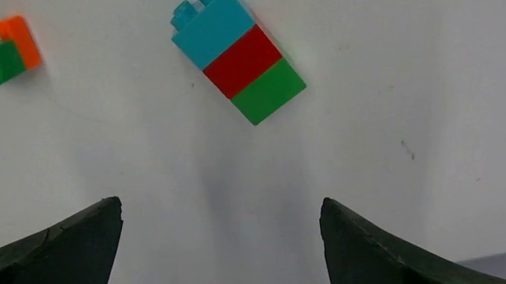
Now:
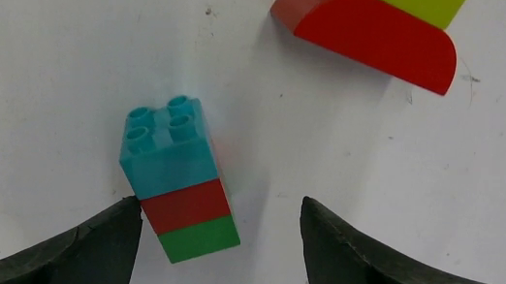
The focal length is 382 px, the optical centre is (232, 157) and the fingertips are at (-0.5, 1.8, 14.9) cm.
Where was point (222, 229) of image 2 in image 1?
[282, 76]
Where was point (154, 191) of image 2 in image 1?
[210, 56]
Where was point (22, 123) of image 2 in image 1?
[106, 39]
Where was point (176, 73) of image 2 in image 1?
out of view
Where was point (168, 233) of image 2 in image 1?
[237, 95]
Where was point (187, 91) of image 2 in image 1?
out of view
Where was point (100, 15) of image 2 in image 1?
out of view
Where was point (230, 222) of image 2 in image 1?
[286, 66]
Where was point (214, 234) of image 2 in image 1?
[278, 83]
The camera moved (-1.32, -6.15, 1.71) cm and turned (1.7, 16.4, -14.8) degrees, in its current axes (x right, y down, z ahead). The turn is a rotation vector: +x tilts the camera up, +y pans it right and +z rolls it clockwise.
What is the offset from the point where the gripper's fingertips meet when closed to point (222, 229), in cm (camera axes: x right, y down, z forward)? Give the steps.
Match in image 1: (282, 76)
Lens distortion: small
Without the rotation = (282, 76) rotated by (-1.7, -16.4, 14.8) degrees = (191, 89)
Parallax in y = 89 - 229 = -140 px
Pixels from centre = 89 - 157 = -68 px
Depth = (focal length · move down - pixels from centre · move ahead) / parallax = (382 · (-6.15) - (-68) · 1.71) / (-140) = (-2349.3 - (-116.28)) / (-140) = -2233.02 / (-140) = 16.0 cm
Right of the camera = (x - centre x) · depth / focal length = (222 - 232) · 16.0 / 382 = -0.4 cm
Down from the camera = (y - centre y) · depth / focal length = (229 - 157) · 16.0 / 382 = 3.0 cm
Offset = (right, down, depth) - fingertips = (-0.4, 3.0, 16.0) - (-0.5, 1.8, 14.9) = (0.1, 1.2, 1.1) cm
Would the fingertips close on that exact spot? maybe
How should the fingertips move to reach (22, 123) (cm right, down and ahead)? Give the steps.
Match in image 1: (106, 39)
Lens distortion: small
Without the rotation = (106, 39) rotated by (-1.7, -16.4, 14.8) degrees = (12, -11)
Parallax in y = -11 - 123 = -134 px
Pixels from centre = -11 - 157 = -168 px
Depth = (focal length · move down - pixels from centre · move ahead) / parallax = (382 · (-6.15) - (-168) · 1.71) / (-134) = (-2349.3 - (-287.28)) / (-134) = -2062.02 / (-134) = 15.4 cm
Right of the camera = (x - centre x) · depth / focal length = (22 - 232) · 15.4 / 382 = -8.5 cm
Down from the camera = (y - centre y) · depth / focal length = (123 - 157) · 15.4 / 382 = -1.4 cm
Offset = (right, down, depth) - fingertips = (-8.5, -1.4, 15.4) - (-0.5, 1.8, 14.9) = (-8.0, -3.2, 0.5) cm
Would the fingertips close on that exact spot? no
